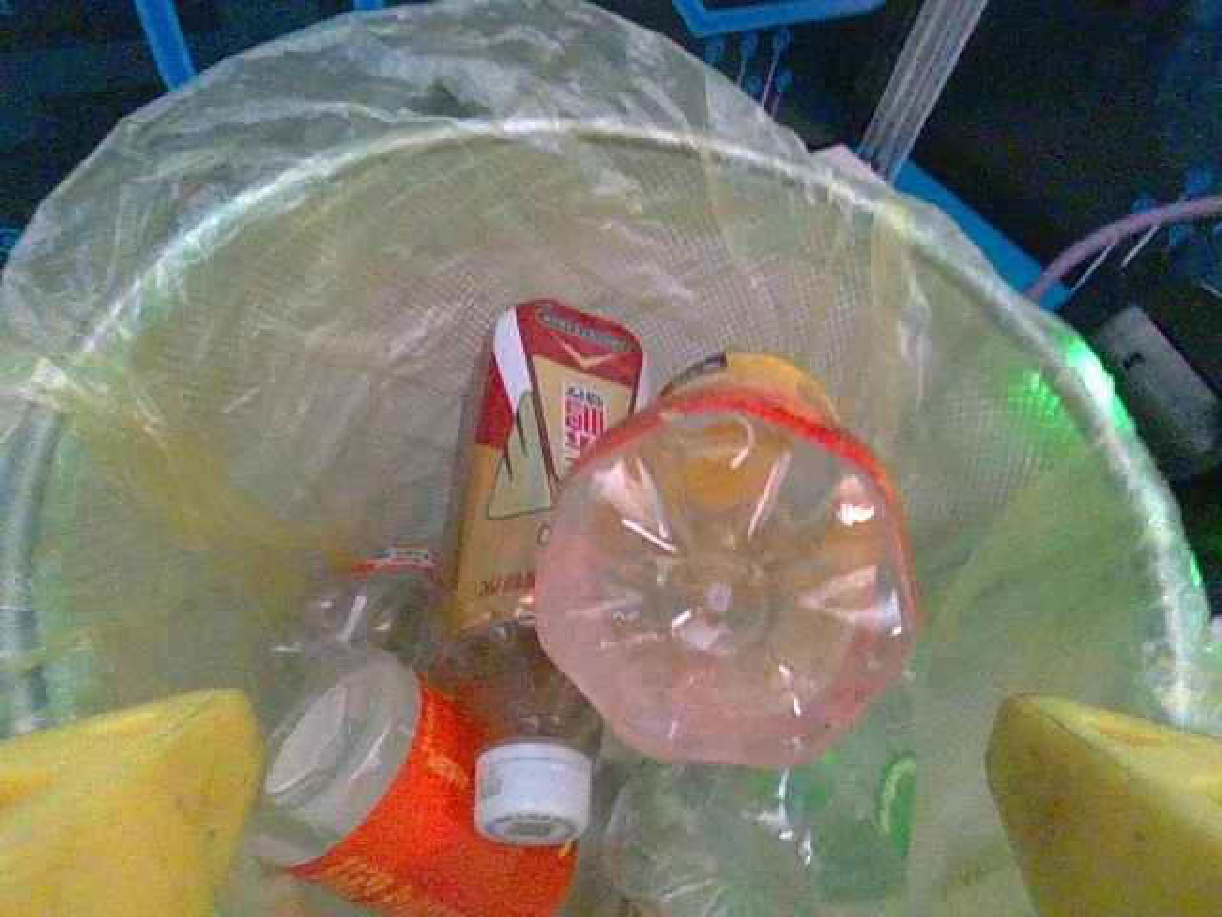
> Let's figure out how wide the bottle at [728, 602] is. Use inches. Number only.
2.4
